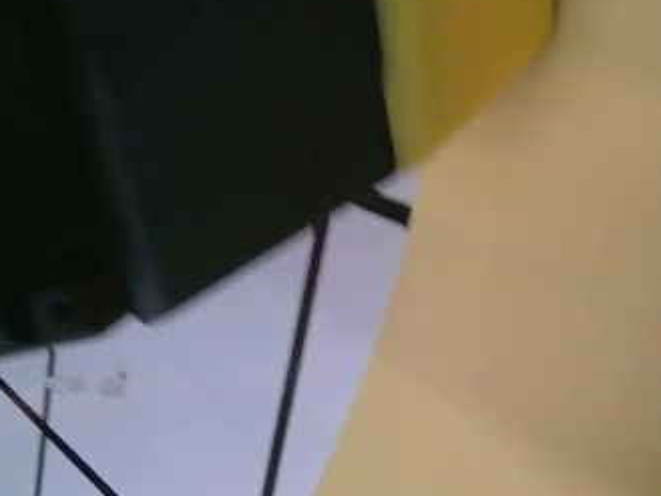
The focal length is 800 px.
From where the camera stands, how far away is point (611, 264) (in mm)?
108

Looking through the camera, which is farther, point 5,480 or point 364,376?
point 5,480

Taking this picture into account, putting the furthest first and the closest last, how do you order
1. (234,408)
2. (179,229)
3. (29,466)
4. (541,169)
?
(29,466), (234,408), (541,169), (179,229)

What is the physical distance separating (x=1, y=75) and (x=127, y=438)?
5.46 inches

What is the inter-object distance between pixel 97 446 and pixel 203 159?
154mm

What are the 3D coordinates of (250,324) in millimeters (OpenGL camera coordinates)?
(-16, -16, -169)

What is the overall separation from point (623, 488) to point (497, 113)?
59 mm

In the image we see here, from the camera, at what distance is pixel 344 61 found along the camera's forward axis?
0.089 metres

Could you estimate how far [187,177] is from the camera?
8.7cm

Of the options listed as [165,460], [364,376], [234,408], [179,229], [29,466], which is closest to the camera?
[179,229]

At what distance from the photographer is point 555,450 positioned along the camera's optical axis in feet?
0.374

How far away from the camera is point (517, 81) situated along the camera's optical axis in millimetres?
120

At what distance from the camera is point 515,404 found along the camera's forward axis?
4.70 inches

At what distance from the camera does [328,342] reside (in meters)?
0.151

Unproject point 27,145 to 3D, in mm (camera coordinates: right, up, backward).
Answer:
(-32, 11, -92)

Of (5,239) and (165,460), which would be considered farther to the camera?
(165,460)

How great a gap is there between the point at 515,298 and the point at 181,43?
63 mm

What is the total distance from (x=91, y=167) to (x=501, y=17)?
2.12 inches

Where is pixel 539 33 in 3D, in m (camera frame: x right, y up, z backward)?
(0.030, 0.030, -0.112)

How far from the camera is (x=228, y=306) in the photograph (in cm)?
17.4

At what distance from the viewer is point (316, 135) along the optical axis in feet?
0.296

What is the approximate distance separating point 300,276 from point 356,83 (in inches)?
2.82

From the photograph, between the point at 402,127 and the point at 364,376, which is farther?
the point at 364,376
